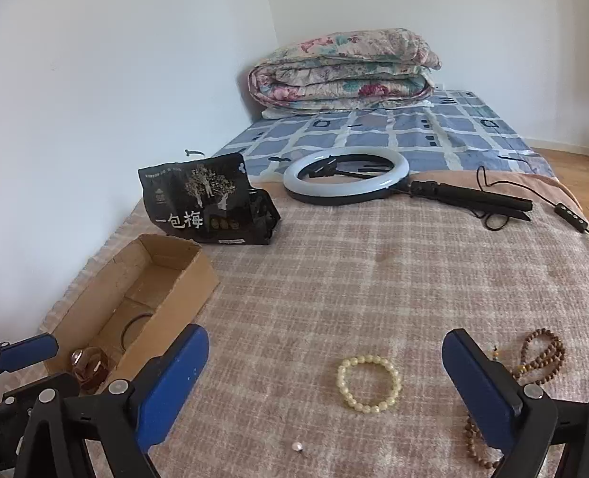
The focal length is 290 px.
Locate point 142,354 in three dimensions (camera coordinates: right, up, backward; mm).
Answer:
(-164, -120, -262)

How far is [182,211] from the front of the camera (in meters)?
0.457

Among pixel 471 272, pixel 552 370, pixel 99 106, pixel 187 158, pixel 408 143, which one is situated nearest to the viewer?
pixel 552 370

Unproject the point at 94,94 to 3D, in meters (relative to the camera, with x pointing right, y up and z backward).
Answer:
(-0.474, 0.331, -0.495)

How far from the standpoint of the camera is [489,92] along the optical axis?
3.711 ft

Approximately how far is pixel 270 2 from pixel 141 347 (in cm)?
165.5

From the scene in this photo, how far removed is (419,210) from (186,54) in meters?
0.853

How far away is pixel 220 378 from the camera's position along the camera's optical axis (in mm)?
271

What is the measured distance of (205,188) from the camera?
417 millimetres

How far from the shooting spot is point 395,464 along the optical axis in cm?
16.9

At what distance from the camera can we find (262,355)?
0.938 feet

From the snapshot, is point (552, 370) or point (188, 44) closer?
point (552, 370)

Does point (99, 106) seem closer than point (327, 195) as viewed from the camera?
No

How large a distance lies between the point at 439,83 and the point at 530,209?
122.7 centimetres

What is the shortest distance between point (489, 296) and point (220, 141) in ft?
3.176

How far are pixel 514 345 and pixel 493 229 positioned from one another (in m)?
0.195

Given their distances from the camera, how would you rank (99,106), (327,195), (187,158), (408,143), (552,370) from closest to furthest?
(552,370), (327,195), (99,106), (408,143), (187,158)

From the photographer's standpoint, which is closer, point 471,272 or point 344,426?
point 344,426

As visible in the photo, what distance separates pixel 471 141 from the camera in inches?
25.26

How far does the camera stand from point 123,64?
0.551 m

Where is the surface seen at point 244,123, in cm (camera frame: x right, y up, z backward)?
(-21.4, 47.4, -112.9)

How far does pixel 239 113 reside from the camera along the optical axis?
1086 mm

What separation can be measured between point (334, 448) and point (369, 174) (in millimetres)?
486
